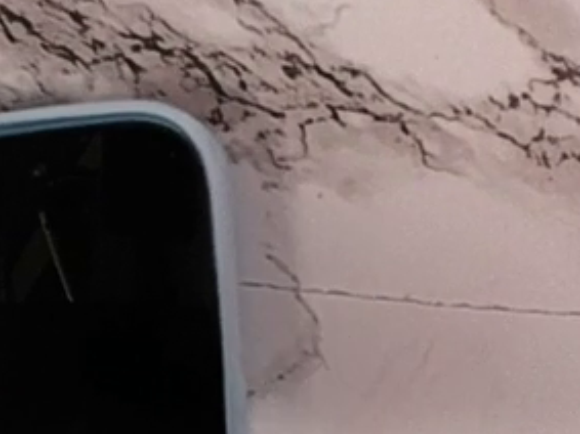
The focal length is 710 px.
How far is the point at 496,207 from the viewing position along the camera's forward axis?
0.451ft

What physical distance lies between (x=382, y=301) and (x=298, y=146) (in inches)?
1.33

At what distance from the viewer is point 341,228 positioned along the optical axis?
0.134m

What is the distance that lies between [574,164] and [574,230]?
1.3 centimetres

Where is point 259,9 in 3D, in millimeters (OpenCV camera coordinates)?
(-5, -39, 129)

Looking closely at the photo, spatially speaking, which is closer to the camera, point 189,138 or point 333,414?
point 189,138

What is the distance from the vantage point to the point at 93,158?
0.361ft

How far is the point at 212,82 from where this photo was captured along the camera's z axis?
5.08 inches

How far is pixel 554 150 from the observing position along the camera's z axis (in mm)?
138

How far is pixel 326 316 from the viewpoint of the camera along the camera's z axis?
135 millimetres

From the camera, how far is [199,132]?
0.373 feet

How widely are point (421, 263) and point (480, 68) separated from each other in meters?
0.040

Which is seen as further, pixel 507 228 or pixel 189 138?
pixel 507 228

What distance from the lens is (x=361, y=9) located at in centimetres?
13.2

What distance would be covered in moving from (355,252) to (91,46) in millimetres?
63

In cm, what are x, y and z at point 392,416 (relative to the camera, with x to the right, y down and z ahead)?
(2.1, 4.0, 13.8)

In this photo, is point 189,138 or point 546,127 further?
point 546,127

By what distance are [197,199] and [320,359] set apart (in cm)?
4.3

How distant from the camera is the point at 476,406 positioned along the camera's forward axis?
14.0 cm

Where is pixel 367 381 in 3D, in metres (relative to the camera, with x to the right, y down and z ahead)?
(0.016, 0.032, 0.137)

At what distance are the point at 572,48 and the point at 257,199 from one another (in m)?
0.073
